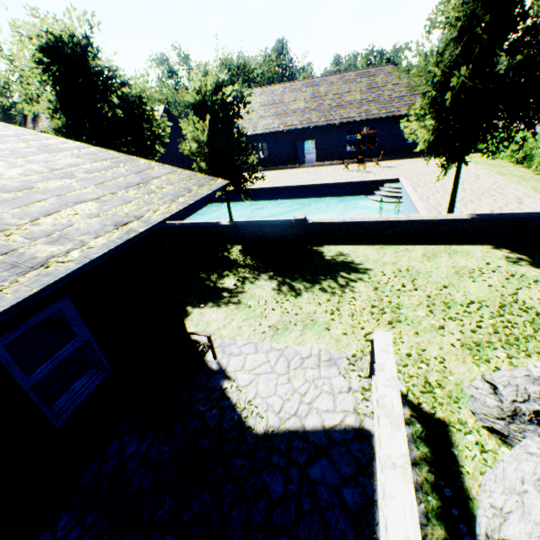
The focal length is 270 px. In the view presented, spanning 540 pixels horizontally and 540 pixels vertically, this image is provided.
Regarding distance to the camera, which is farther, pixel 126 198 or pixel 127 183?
pixel 127 183

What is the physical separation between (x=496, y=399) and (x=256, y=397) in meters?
3.81

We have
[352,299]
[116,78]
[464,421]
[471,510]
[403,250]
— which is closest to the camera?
[471,510]

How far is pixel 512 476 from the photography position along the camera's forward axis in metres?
2.89

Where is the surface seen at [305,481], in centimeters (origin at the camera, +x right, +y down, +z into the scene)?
(49, 294, 375)

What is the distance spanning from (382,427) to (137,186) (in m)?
4.77

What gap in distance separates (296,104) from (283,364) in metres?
29.7

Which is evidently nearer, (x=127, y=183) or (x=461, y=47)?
(x=127, y=183)

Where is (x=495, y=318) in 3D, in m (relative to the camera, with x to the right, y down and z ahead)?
(4.99, 1.07, 5.97)

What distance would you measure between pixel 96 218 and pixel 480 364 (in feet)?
21.9

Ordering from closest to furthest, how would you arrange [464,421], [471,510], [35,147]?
[471,510]
[464,421]
[35,147]

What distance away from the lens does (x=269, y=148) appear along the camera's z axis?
28797 millimetres

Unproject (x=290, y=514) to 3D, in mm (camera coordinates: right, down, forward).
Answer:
(265, 3131, 3461)

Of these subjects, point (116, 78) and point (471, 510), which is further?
point (116, 78)

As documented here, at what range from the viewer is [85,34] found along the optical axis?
10477 millimetres

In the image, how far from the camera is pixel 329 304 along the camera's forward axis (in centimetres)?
716

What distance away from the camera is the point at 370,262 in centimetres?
879

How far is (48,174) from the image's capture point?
4.05 metres

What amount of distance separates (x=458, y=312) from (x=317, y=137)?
2525cm

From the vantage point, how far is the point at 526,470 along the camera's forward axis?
2.86 meters

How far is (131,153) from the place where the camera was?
12.7 metres

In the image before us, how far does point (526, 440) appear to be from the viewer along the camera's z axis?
9.89 feet

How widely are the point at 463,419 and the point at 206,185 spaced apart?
5706 mm
